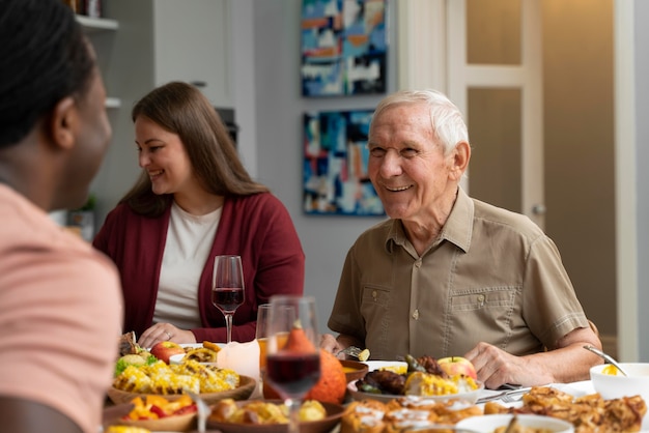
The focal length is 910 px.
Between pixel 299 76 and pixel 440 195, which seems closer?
pixel 440 195

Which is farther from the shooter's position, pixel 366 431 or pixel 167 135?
pixel 167 135

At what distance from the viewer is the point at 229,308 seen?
217 centimetres

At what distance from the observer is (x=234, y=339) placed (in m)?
2.57

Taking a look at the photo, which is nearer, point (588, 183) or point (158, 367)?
point (158, 367)

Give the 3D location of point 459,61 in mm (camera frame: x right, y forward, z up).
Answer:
(723, 4852, 828)

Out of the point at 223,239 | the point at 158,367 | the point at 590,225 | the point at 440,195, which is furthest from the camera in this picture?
the point at 590,225

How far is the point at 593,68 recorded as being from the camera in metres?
6.53

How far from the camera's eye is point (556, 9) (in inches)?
263

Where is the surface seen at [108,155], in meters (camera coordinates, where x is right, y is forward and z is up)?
(-1.15, 4.83, 0.32)

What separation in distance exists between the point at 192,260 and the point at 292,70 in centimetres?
271

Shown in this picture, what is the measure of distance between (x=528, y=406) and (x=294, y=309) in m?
0.47

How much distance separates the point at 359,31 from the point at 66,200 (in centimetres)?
408

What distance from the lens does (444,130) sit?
2275 mm

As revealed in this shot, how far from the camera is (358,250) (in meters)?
2.43

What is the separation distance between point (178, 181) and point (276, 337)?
1732mm

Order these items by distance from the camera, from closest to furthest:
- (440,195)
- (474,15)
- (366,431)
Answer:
1. (366,431)
2. (440,195)
3. (474,15)

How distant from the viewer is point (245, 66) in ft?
17.7

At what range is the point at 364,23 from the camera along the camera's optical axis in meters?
4.95

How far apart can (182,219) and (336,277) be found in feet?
7.52

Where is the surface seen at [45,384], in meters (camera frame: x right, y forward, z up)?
(-0.24, 0.79, -0.15)

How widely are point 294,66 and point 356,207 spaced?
94cm

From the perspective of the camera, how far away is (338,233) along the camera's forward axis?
5129mm
